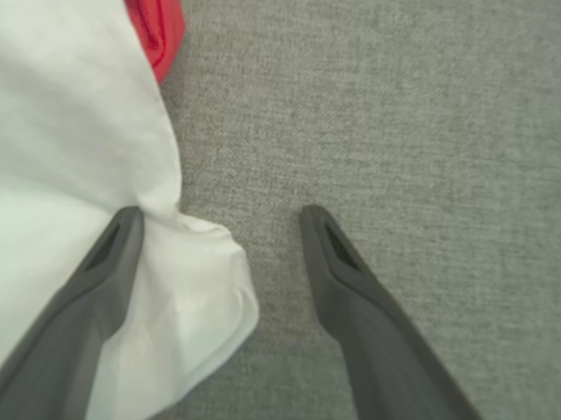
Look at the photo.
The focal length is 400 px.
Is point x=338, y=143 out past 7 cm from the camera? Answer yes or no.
yes
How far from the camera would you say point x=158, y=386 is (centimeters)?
Roughly 9 cm from the viewpoint.
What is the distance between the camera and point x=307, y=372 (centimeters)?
Close to 9 cm.
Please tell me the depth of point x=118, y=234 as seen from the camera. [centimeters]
8 cm, roughly.
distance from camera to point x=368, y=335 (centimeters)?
Looks like 8 cm.
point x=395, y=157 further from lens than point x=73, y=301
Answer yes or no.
yes
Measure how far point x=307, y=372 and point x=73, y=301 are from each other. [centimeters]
Just about 5 cm.
